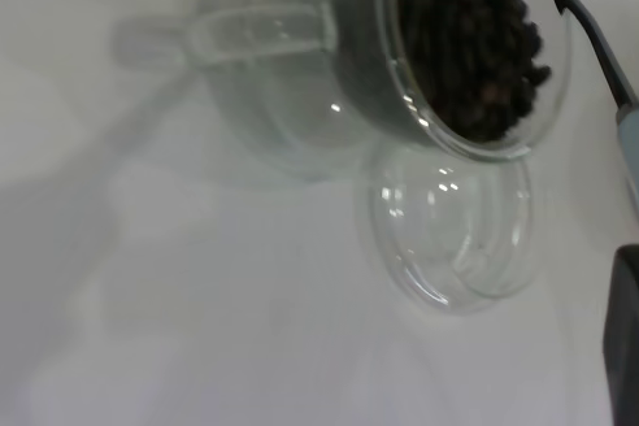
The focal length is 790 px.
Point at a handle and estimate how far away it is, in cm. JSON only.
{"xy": [234, 35], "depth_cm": 21.3}
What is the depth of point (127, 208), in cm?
24.2
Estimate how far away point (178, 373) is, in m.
0.250
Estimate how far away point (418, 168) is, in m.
0.323
